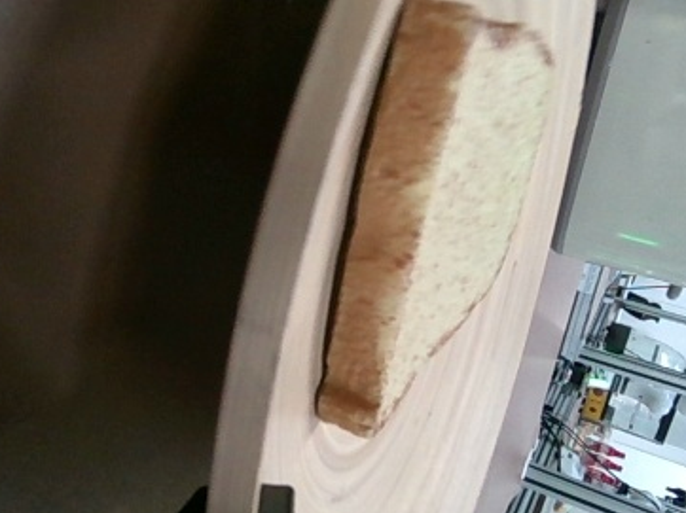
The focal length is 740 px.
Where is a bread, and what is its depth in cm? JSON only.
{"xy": [461, 108], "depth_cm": 14.5}
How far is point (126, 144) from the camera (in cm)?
13.3
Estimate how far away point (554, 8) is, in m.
0.26
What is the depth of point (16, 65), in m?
0.11
